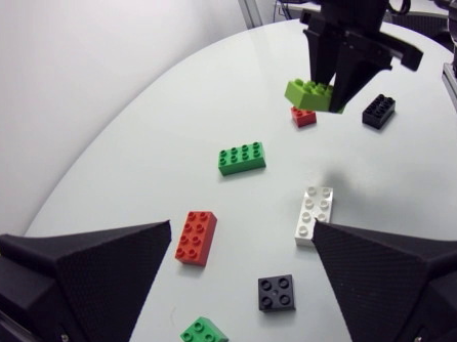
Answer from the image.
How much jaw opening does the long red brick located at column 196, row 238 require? 35 millimeters
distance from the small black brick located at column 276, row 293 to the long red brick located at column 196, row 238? 108 millimeters
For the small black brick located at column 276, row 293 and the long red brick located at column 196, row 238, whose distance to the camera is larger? the long red brick
